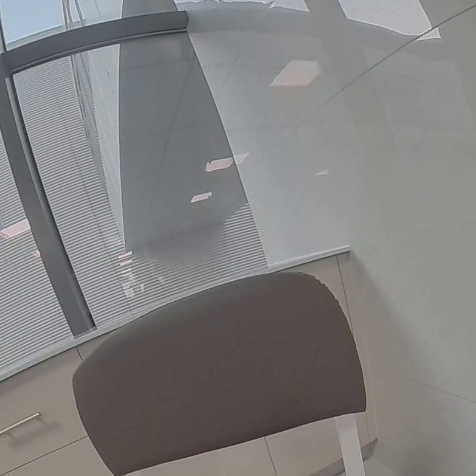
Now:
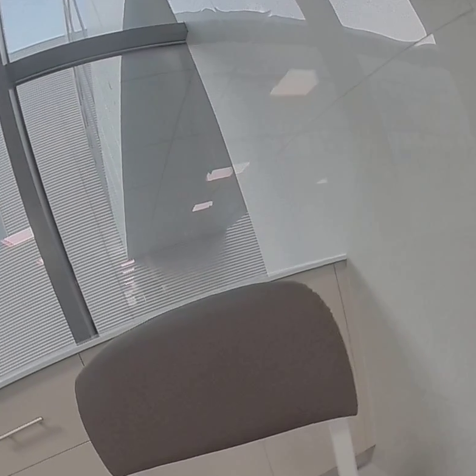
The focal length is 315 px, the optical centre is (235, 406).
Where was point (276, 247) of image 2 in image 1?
[277, 239]
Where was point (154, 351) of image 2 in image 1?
[155, 345]
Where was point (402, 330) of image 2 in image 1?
[406, 323]
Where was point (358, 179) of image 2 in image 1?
[362, 169]
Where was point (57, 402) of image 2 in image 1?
[55, 396]
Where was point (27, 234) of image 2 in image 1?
[23, 226]
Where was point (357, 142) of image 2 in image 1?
[361, 131]
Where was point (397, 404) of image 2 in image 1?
[400, 398]
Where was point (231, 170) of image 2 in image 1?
[231, 160]
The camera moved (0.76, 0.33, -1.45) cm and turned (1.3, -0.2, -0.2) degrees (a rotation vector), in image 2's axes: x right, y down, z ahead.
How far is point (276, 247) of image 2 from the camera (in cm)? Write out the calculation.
In image 1: (277, 239)
Lens distortion: too large to triangulate
Depth ~ 119.1 cm
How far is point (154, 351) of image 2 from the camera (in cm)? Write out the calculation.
In image 1: (155, 345)
Lens distortion: small
Corrected for the turn = (155, 345) rotated by (-1.3, 0.2, 0.2) degrees = (157, 352)
Shift in x = 157 - 154 = 3 px, too small to triangulate
Depth ~ 40.6 cm
